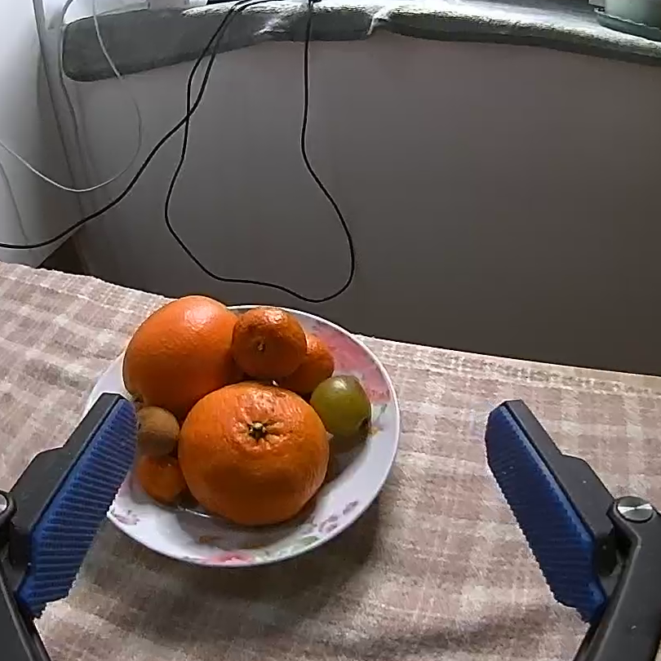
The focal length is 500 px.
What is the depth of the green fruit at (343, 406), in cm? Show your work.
Real size: about 3.2 cm
Endpoints: (327, 379), (359, 431)
Apparent size = sqrt((359 - 327)^2 + (431 - 379)^2) = 61 px
Distance from the camera = focal length * real size / apparent size = 500 * 3.2 / 61 = 26.2 cm
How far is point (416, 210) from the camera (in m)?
0.582
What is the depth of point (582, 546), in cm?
6.4
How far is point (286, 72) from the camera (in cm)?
52.9
